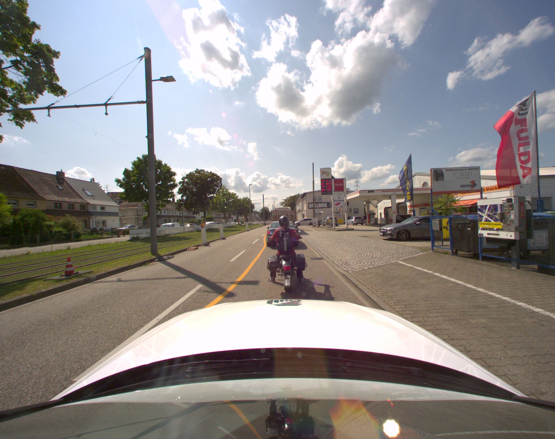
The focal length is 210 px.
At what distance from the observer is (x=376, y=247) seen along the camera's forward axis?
9.82 meters

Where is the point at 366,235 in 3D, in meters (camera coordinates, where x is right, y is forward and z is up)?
(6.71, 15.74, -1.22)

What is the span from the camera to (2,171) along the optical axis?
28.8 m

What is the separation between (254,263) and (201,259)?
106 inches

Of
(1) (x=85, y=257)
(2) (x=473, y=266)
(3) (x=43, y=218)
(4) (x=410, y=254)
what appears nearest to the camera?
(2) (x=473, y=266)

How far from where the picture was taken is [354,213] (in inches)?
2331

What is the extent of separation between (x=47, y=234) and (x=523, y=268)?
109ft

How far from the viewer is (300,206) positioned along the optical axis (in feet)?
223

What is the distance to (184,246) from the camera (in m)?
13.5

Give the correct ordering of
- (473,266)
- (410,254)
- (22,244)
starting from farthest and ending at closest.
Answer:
(22,244), (410,254), (473,266)

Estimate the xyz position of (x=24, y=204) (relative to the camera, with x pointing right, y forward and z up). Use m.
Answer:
(-32.82, 28.09, 1.96)

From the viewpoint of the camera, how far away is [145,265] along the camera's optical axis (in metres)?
8.39

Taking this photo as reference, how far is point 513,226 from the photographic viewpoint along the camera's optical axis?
4959 millimetres

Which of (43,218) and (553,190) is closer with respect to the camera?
(553,190)

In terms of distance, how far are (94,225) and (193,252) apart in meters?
38.5

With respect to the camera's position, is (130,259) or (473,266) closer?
(473,266)

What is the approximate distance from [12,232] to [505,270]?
3198cm

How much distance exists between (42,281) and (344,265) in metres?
8.73

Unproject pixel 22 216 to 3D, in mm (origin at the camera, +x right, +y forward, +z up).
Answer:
(-26828, 22710, 331)

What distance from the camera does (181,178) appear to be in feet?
135

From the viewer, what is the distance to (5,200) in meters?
22.7

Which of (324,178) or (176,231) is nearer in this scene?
(324,178)

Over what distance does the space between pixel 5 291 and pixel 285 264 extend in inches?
270
